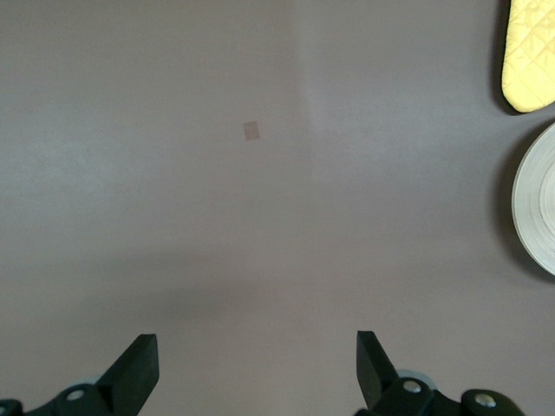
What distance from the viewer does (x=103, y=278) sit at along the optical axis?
1.927 ft

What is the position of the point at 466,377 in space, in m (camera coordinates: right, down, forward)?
(0.335, 0.299, 0.600)

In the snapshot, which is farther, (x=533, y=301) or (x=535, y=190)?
(x=533, y=301)

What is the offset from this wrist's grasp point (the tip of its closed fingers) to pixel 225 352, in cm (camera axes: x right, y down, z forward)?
(-8.7, 18.8, 43.2)

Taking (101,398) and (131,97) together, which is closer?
(101,398)

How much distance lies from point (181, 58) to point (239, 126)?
148 mm

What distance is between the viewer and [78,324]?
1.948 ft

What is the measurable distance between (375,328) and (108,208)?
51.1 cm

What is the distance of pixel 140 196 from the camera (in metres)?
0.576

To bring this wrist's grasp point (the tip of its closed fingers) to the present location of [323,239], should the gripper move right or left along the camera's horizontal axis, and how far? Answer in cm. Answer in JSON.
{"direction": "right", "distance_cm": 8.6}

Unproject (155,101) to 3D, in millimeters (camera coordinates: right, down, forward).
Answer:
(-210, -185, 563)

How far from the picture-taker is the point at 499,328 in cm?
59.3

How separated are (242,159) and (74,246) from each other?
33.3 centimetres

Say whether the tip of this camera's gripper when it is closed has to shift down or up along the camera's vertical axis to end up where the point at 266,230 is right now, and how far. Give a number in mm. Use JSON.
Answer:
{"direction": "up", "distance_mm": 31}

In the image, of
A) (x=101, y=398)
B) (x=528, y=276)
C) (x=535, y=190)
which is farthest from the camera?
(x=528, y=276)

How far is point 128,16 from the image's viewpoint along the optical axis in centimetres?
55.3

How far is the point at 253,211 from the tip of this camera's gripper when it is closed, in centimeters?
41.8

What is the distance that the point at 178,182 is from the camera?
573mm

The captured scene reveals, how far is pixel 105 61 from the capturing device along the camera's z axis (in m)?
0.558

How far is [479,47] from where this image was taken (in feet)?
1.826

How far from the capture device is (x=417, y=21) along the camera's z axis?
0.553 metres

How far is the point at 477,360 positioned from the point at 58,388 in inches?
29.81

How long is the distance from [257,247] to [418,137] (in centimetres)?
33.3

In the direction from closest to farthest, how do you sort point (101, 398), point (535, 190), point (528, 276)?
point (101, 398)
point (535, 190)
point (528, 276)

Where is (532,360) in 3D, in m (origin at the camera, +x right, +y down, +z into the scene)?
(0.453, 0.268, 0.598)

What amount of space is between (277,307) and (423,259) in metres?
0.269
